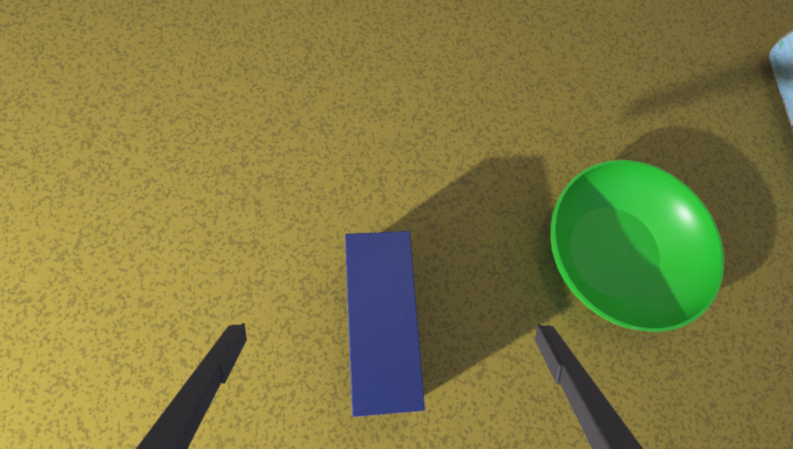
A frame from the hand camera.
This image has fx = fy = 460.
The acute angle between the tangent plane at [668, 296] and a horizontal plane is 41°.
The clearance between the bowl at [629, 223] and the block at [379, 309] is 8 cm.
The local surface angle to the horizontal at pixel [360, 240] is 0°.
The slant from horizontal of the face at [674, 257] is 38°.
